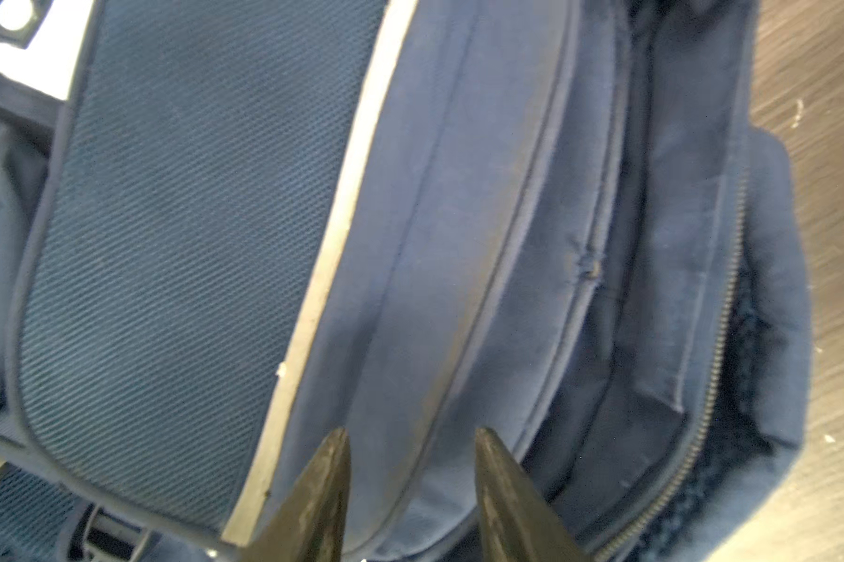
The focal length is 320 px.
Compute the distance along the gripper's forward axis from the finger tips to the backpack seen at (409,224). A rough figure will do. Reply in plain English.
Looking down the gripper's axis, the fingertips are behind the backpack seen at (409,224) by 0.03 m.
